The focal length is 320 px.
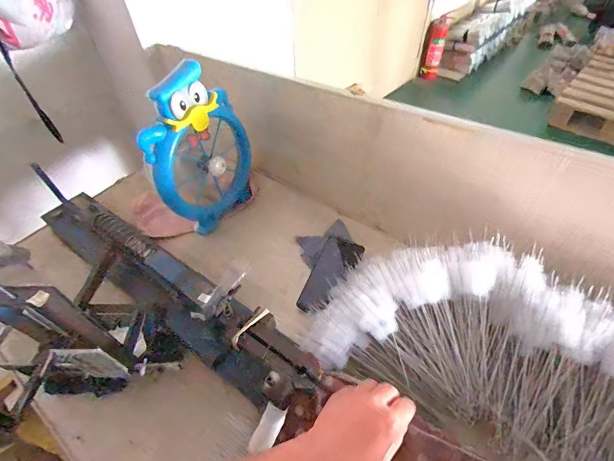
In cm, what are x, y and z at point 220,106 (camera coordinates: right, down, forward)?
(-16.8, -24.0, 62.5)

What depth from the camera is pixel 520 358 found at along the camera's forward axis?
0.423m

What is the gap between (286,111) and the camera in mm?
746

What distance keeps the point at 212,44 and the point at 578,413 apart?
1378 mm

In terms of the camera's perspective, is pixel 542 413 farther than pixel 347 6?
No

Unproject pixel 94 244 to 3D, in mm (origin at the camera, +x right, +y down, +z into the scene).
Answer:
(-475, 31, 721)

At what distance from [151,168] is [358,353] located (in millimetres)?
456

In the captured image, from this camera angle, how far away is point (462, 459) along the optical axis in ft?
1.210

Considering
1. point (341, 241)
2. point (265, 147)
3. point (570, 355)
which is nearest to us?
point (570, 355)

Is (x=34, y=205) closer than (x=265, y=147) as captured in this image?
No

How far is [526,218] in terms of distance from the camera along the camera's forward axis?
1.617 ft

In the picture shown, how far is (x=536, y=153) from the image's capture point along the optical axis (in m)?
0.460

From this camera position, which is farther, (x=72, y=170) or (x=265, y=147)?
(x=72, y=170)

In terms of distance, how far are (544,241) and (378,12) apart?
2.054 metres

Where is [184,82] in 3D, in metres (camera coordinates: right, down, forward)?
(-0.205, -0.247, 0.540)

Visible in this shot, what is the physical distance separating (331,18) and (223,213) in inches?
60.85

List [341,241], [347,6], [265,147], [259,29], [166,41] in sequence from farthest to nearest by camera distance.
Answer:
[347,6]
[259,29]
[166,41]
[265,147]
[341,241]

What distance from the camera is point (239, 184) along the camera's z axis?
2.482 feet

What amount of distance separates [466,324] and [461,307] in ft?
0.079

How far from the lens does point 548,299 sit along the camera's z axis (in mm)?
405

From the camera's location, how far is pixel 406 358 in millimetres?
434

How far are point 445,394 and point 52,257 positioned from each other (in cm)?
83.3

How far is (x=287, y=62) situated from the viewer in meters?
1.642
